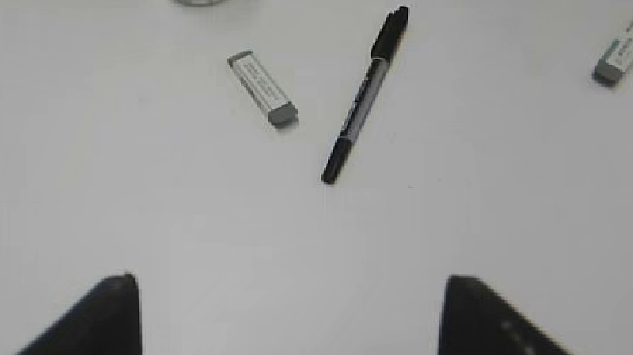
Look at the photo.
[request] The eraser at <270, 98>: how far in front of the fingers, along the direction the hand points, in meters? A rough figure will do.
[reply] 0.29 m.
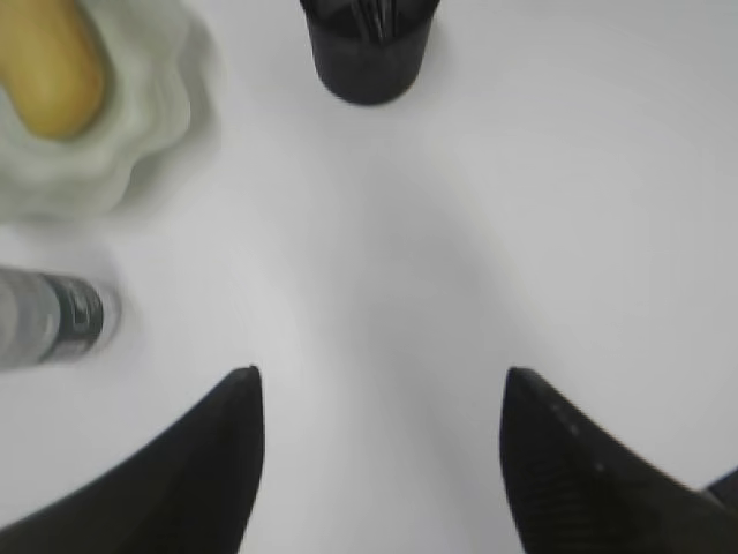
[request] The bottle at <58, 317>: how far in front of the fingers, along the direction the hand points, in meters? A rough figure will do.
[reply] 0.17 m.
